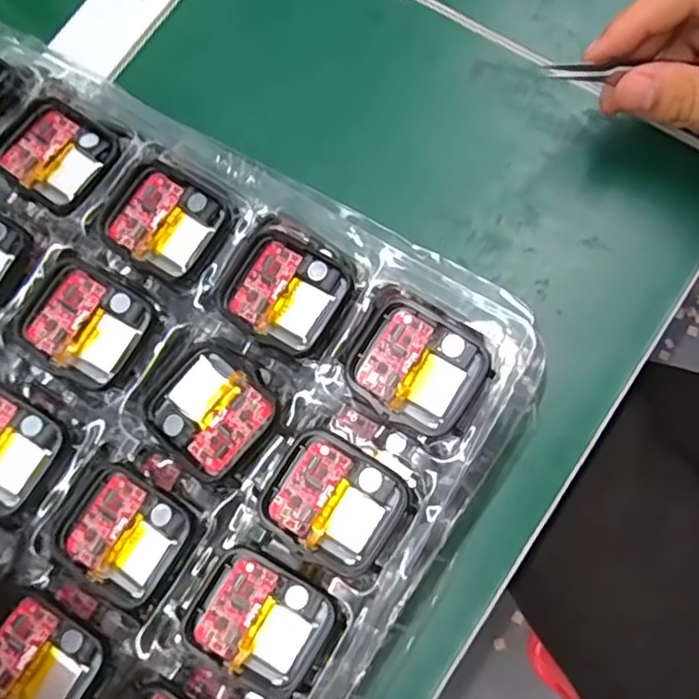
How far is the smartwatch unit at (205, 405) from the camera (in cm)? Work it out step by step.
Opposite edges: (173, 379), (250, 448)
True size ≈ 3.5 cm
Apparent size = √((250 - 173)² + (448 - 379)²) = 103 px
Focal length ≈ 620 px
Distance = focal length · true size / apparent size = 620 · 3.5 / 103 = 21.1 cm
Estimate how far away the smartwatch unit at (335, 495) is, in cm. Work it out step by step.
Opposite edges: (285, 469), (387, 537)
True size ≈ 4.1 cm
Apparent size = √((387 - 285)² + (537 - 469)²) = 123 px
Distance = focal length · true size / apparent size = 620 · 4.1 / 123 = 20.7 cm
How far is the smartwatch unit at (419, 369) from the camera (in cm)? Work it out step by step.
Opposite edges: (368, 336), (472, 399)
True size ≈ 4.2 cm
Apparent size = √((472 - 368)² + (399 - 336)²) = 122 px
Distance = focal length · true size / apparent size = 620 · 4.2 / 122 = 21.3 cm
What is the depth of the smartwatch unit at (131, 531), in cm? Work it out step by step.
Opposite edges: (62, 518), (162, 582)
True size ≈ 4.0 cm
Apparent size = √((162 - 62)² + (582 - 518)²) = 119 px
Distance = focal length · true size / apparent size = 620 · 4.0 / 119 = 20.8 cm
